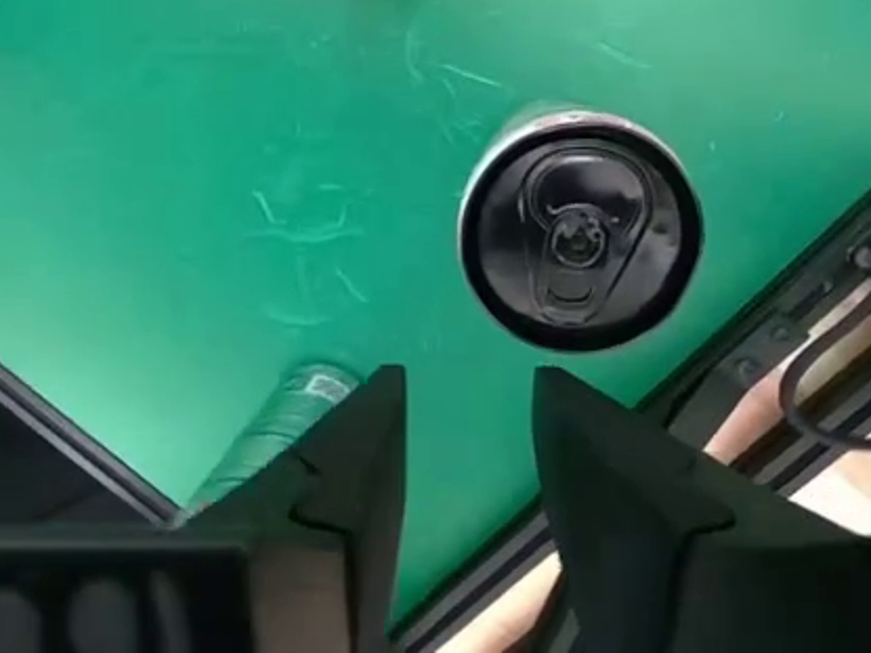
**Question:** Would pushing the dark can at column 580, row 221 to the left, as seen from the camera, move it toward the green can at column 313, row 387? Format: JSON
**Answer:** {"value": "yes"}

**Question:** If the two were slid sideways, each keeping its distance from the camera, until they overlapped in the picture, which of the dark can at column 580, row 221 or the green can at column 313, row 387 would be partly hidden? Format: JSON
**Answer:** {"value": "the green can"}

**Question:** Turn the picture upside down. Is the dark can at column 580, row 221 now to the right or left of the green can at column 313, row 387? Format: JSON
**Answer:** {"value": "left"}

